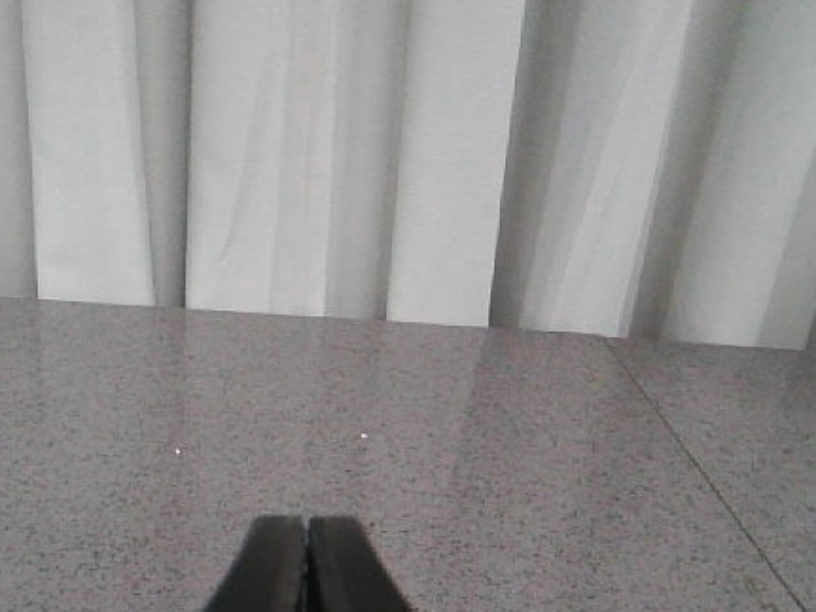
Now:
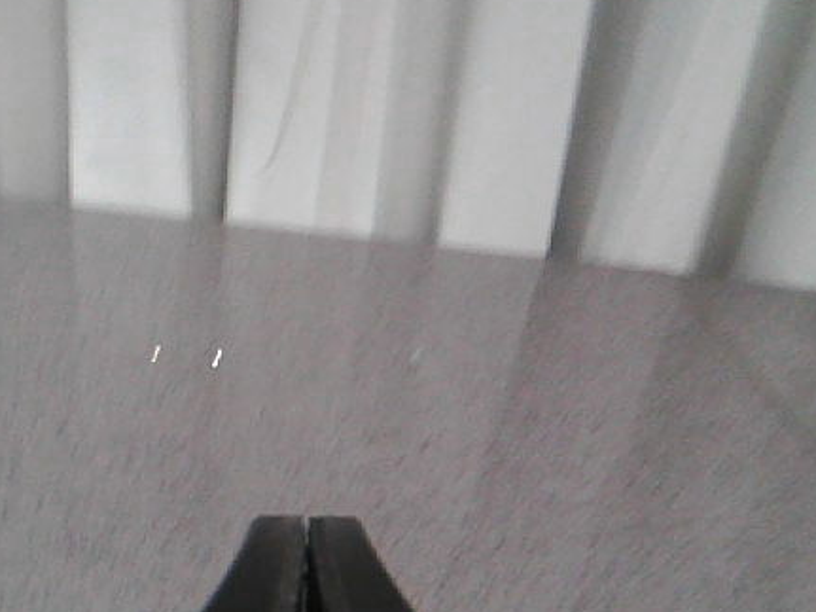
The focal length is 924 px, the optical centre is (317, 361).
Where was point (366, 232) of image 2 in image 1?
[319, 312]
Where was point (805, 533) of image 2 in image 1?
[722, 587]
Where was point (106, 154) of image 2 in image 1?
[70, 252]
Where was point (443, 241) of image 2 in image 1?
[392, 317]
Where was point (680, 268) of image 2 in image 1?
[612, 334]
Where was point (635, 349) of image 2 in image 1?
[569, 416]
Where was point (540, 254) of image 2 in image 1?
[482, 326]
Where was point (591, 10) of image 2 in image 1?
[511, 107]
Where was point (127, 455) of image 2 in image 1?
[97, 549]
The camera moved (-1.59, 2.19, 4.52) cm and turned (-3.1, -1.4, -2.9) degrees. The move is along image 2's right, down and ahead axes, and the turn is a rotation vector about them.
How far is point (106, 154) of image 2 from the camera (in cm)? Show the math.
In image 1: (70, 252)
Lens distortion: small
Corrected for the turn = (70, 252) rotated by (3.1, 1.4, 2.9) degrees = (99, 190)
Disparity in y = 190 - 154 = 36 px
Pixels from centre = 190 - 361 = -171 px
Depth = (focal length * move down - pixels from centre * move ahead) / disparity = (924 * 2.19 - (-171) * 4.52) / 36 = (2023.56 - (-772.92)) / 36 = 2796.48 / 36 = 77.7 cm
